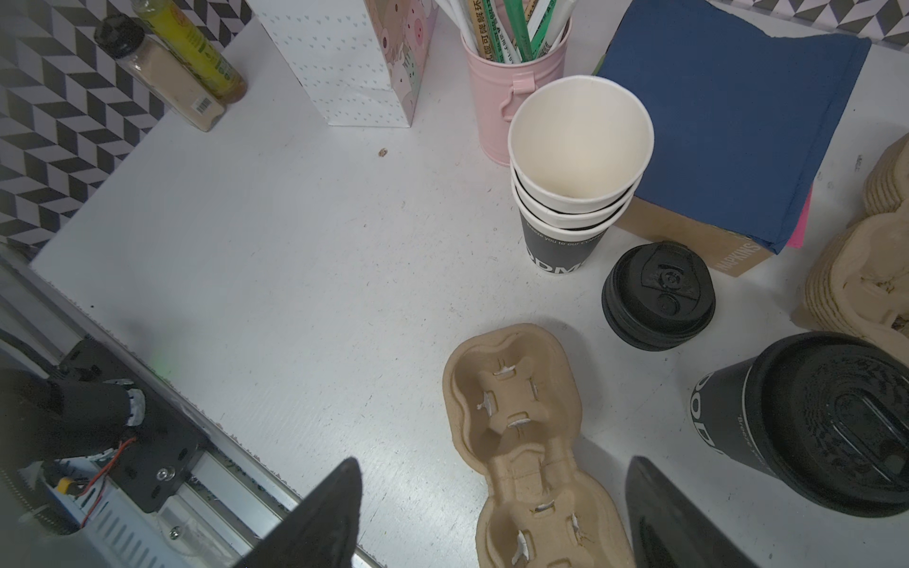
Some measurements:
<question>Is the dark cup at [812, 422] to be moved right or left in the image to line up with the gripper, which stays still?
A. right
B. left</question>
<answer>B</answer>
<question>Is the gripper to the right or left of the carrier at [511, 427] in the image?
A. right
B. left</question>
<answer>B</answer>
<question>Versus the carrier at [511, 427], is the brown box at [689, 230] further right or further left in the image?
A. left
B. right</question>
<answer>B</answer>
